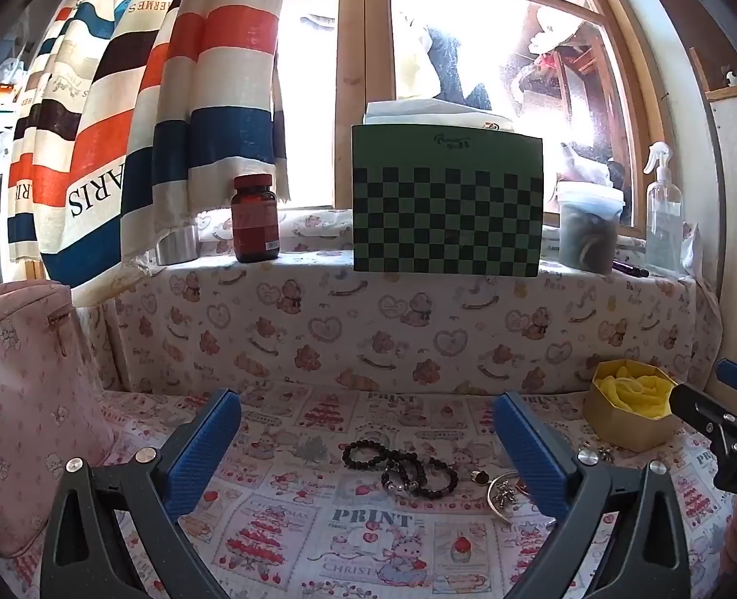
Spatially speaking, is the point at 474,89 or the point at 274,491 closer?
the point at 274,491

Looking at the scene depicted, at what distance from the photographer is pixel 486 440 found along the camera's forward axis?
23.6 cm

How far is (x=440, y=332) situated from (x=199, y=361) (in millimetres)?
306

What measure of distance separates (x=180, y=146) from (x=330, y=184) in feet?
0.84

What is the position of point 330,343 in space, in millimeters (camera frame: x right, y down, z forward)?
(-41, 48, 320)

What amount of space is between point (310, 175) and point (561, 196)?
37.9 centimetres

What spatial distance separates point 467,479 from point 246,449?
0.625 ft

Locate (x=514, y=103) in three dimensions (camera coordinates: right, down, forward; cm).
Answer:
(46.0, -61.7, 71.2)

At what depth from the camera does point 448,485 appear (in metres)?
0.19

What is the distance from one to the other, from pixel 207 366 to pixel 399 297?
264 mm

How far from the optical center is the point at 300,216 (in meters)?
0.41

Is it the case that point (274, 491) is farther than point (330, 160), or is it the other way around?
point (330, 160)

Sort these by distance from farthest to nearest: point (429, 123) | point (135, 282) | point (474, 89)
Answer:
point (474, 89) → point (135, 282) → point (429, 123)

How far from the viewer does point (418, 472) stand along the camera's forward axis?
20.4 centimetres

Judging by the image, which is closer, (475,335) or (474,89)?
(475,335)

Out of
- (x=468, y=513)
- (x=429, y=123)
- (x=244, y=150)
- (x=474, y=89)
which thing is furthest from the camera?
(x=474, y=89)

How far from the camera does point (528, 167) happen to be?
221 millimetres

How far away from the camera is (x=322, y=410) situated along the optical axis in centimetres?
29.5

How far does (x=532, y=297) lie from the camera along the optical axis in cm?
27.9

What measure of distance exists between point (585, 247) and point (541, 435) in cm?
31.2

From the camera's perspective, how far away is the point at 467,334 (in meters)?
0.30

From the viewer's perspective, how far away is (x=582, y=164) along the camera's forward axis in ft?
1.33

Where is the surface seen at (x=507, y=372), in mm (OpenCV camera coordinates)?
(159, 83, 308)
